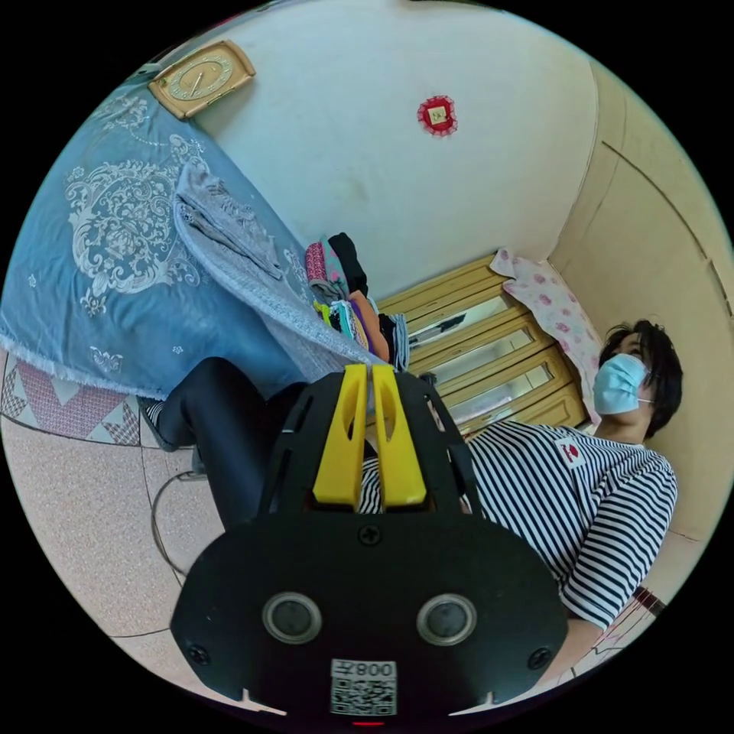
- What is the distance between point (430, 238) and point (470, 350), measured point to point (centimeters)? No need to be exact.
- approximately 111 centimeters
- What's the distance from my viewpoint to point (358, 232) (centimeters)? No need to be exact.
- approximately 145 centimeters
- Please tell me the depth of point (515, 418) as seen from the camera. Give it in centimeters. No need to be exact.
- approximately 162 centimeters
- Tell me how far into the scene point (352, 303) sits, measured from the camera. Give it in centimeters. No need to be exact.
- approximately 117 centimeters
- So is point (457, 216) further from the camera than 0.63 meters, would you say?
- yep
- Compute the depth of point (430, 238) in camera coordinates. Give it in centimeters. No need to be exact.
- approximately 168 centimeters
